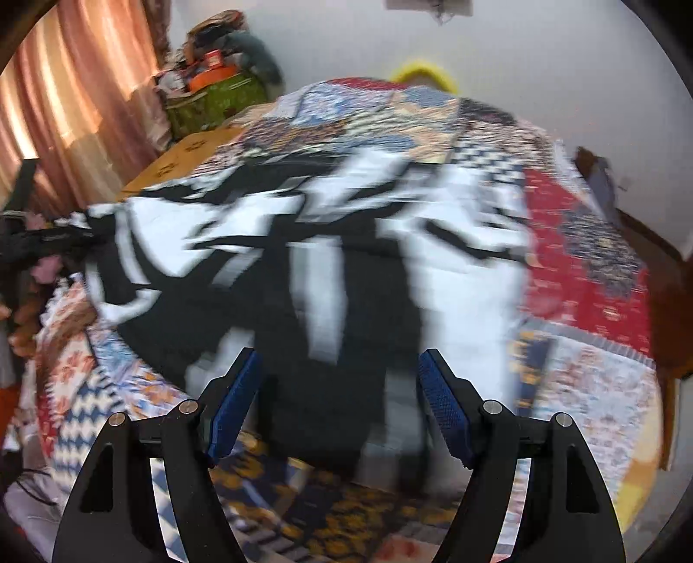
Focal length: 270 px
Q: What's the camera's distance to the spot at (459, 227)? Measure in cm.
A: about 19.9 cm
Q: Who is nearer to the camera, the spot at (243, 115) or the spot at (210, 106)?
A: the spot at (243, 115)
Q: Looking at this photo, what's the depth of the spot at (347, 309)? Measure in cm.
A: about 16.8 cm
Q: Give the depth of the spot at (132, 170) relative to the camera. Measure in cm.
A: about 114.3 cm
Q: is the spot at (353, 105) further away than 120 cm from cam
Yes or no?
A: no
